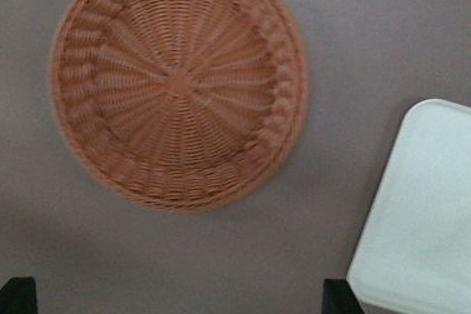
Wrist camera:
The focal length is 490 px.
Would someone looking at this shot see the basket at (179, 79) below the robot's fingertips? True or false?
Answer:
False.
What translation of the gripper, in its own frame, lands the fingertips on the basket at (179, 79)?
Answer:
It's 33 millimeters left, 43 millimeters up and 429 millimeters forward.
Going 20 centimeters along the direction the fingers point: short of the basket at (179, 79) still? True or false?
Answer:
true
